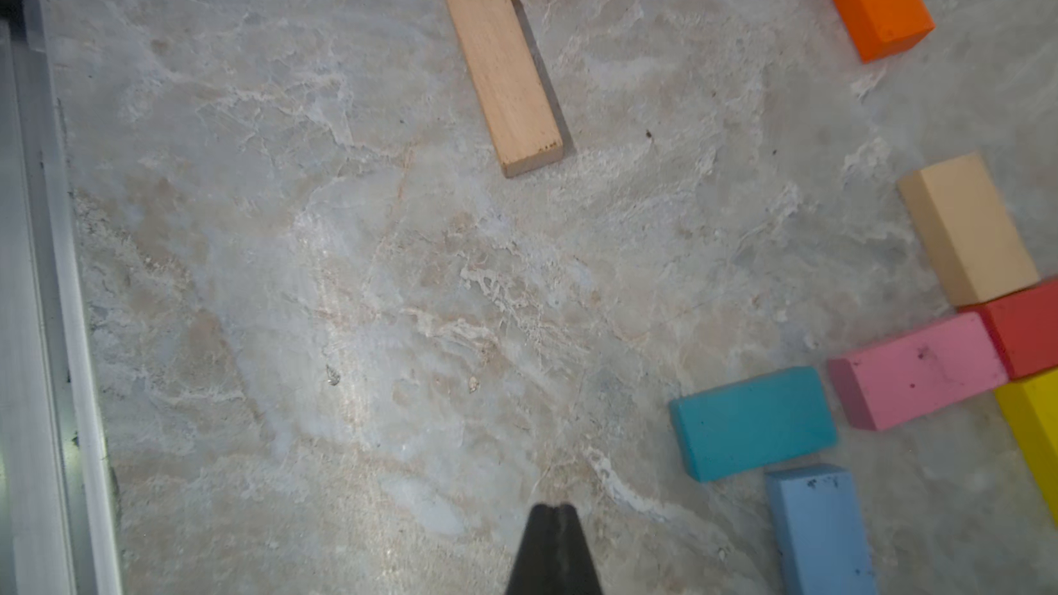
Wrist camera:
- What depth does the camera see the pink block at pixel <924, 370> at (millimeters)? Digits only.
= 181
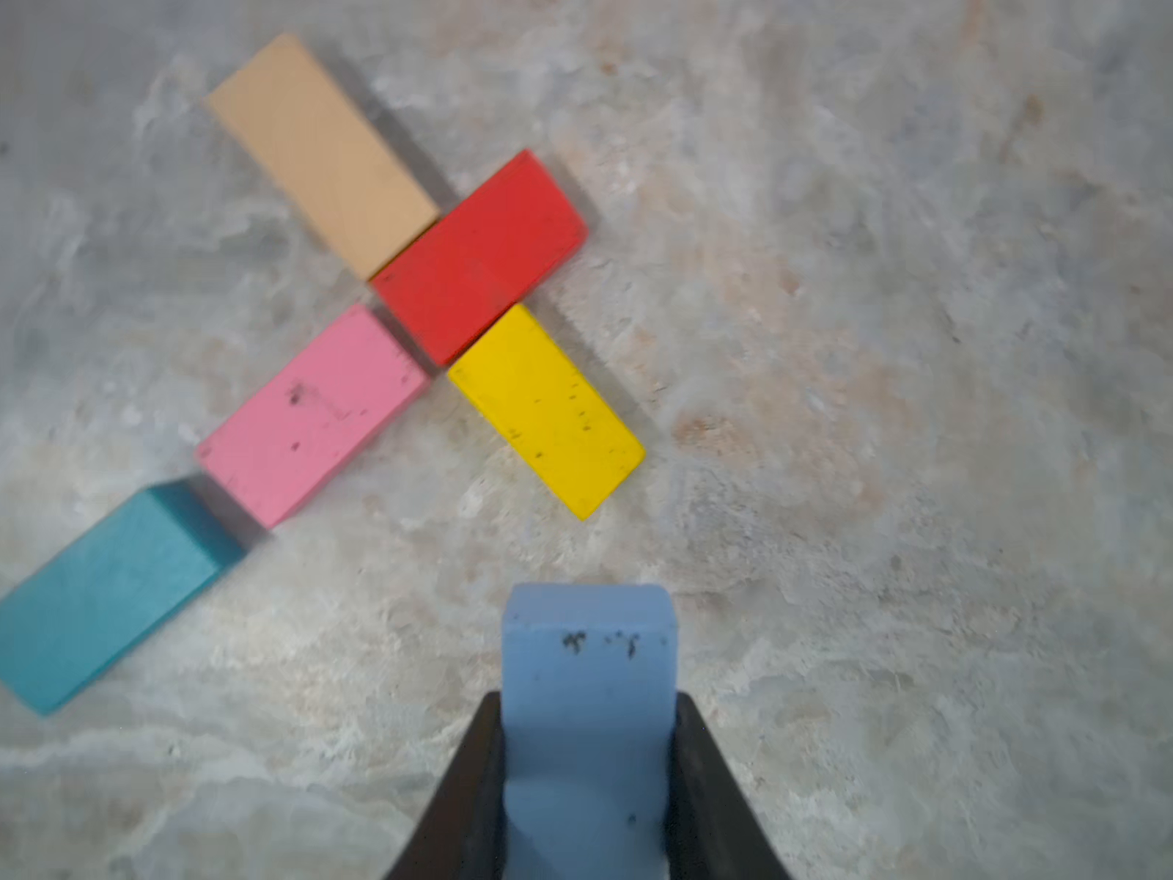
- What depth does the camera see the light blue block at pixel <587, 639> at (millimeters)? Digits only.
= 80
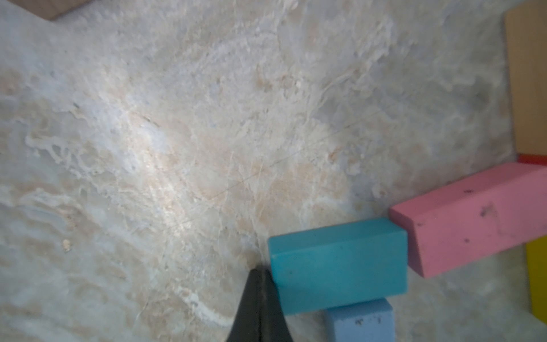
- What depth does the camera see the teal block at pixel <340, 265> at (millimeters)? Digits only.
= 83
